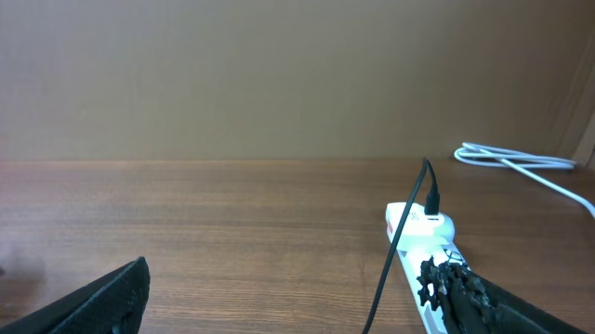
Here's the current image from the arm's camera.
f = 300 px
**Could you figure out which of the point at (584, 83) and the point at (325, 272) is farther away? Use a full sentence.**
Out of the point at (584, 83) and the point at (325, 272), the one further from the camera is the point at (584, 83).

**Work out how far the point at (468, 115) is from the camera's viewpoint. A rough figure will do. Use a full sentence.**
The z-distance from the camera to the point at (468, 115) is 59 cm.

**How far is the point at (374, 128) from me, looking through this camera? A rough figure will do. Use a full sentence.**
The point at (374, 128) sits 61 cm from the camera.

**Tell me the depth offset from the point at (370, 283) to the point at (274, 218). A rough figure will do. Use a full sentence.**
The difference in camera distance, the point at (274, 218) minus the point at (370, 283), is 11 cm.

